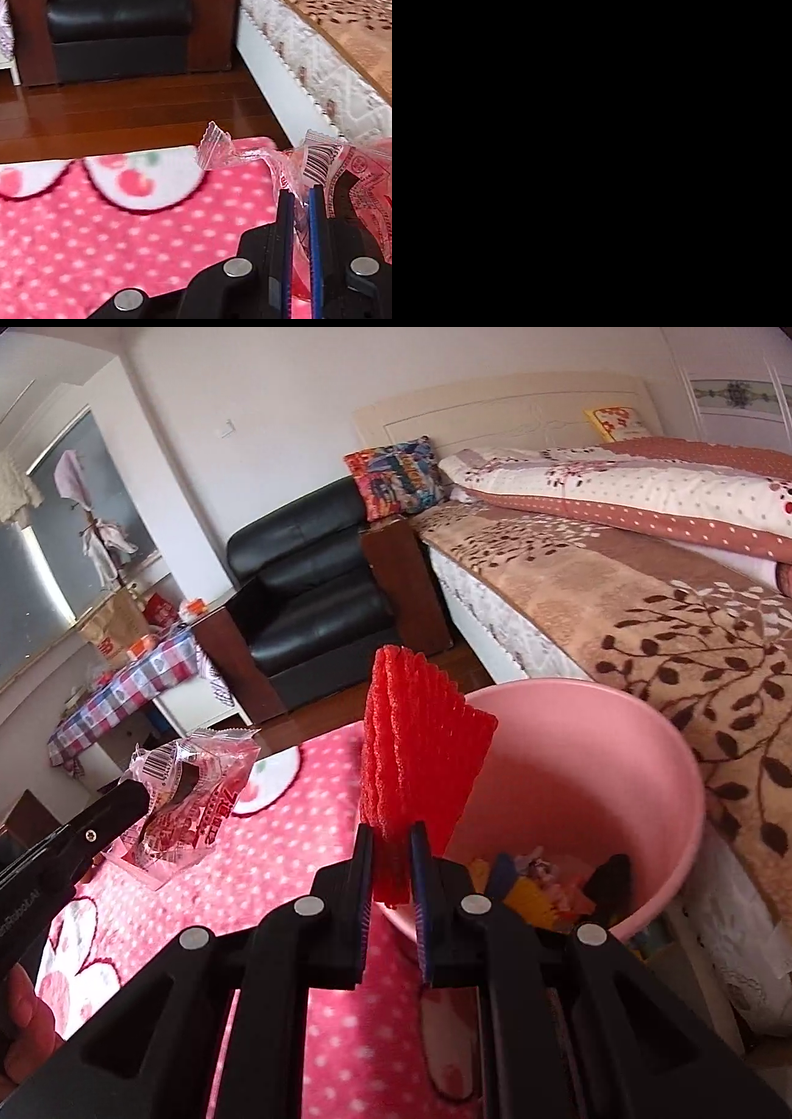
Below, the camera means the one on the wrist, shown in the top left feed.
The camera depth at the pink dotted table near (41, 246) is 280 millimeters.
In terms of distance to the camera, between the spot at (238, 35) and the spot at (213, 147) the larger belongs to the spot at (238, 35).
In terms of distance to the camera, between the spot at (321, 52) and the spot at (110, 49) the larger belongs to the spot at (110, 49).
The distance of the pink dotted table near (41, 246) from the spot at (213, 147) is about 193 millimeters.
The vector from the spot at (238, 35) to the spot at (332, 286) has a length of 1388 millimeters.
In this photo, of the spot at (184, 228) and the spot at (101, 301), the one closer to the camera is the spot at (101, 301).
